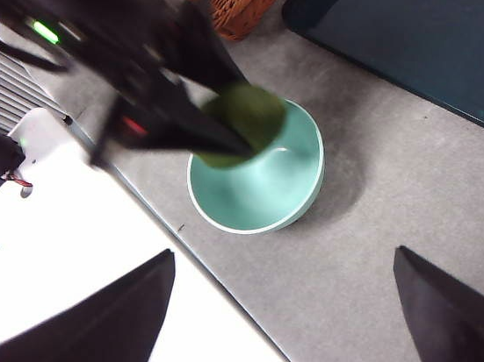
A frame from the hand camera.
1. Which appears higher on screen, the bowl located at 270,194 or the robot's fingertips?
the bowl located at 270,194
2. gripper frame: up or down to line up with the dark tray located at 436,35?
up
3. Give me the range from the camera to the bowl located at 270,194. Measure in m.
0.365 m
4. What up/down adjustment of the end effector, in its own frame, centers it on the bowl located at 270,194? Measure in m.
0.085 m down
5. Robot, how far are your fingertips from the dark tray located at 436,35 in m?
0.316 m
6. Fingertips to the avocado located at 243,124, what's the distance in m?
0.143 m
